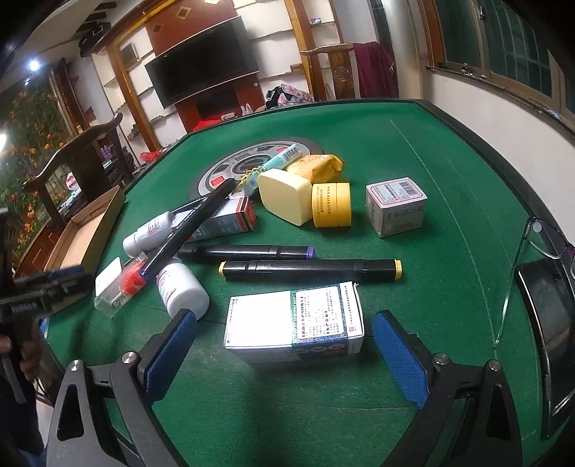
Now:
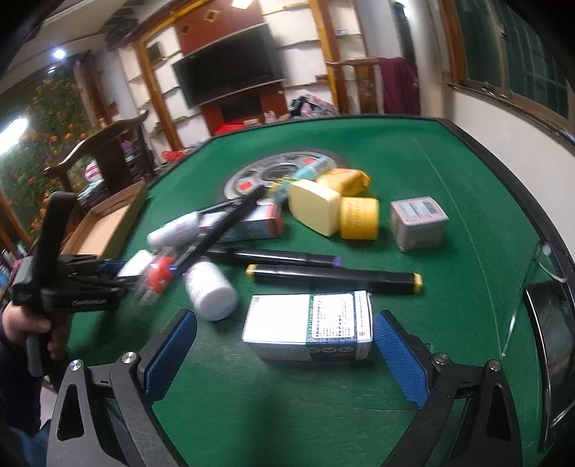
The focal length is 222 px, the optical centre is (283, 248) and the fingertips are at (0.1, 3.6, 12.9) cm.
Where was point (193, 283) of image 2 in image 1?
[165, 286]
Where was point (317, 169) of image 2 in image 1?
[287, 157]
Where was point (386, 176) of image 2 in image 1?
[362, 159]
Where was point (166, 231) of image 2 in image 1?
[140, 235]
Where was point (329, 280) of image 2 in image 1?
[304, 272]
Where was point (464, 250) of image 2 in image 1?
[448, 231]
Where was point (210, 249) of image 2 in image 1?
[181, 249]
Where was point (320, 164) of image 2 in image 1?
[290, 152]
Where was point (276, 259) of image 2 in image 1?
[247, 255]
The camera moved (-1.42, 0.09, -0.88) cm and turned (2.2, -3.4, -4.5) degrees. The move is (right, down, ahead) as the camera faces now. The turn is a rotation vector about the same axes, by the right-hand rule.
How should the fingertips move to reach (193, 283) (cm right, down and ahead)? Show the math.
In image 1: (165, 286)
Lens distortion: too large to triangulate
Depth ≈ 17.2 cm
Right of the camera ≈ -7.4 cm
Down from the camera ≈ 2.9 cm
From the fingertips = (right, down, depth) - fingertips = (-7.4, 2.9, 17.2) - (0.1, 3.6, 12.9) = (-7.5, -0.7, 4.3) cm
Would closing now pinch that exact spot? no
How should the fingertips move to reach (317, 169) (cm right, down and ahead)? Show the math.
In image 1: (287, 157)
Lens distortion: too large to triangulate
Depth ≈ 26.0 cm
Right of the camera ≈ 4.2 cm
Down from the camera ≈ -9.8 cm
From the fingertips = (right, down, depth) - fingertips = (4.2, -9.8, 26.0) - (0.1, 3.6, 12.9) = (4.1, -13.4, 13.1) cm
Would closing now pinch that exact spot? no
